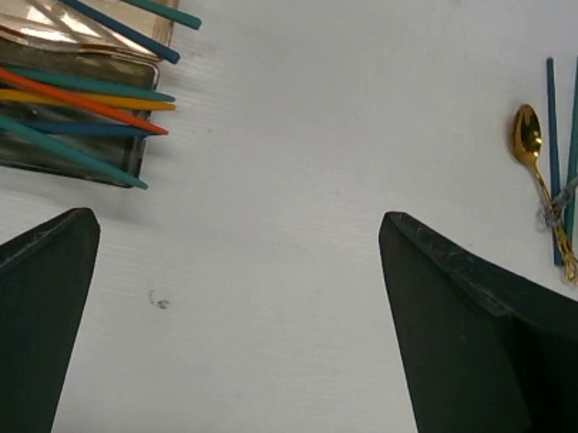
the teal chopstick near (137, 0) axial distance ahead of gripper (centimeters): 21.8
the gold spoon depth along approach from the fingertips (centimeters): 22.9
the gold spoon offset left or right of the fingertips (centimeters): 23.1 right
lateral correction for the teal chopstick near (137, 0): left
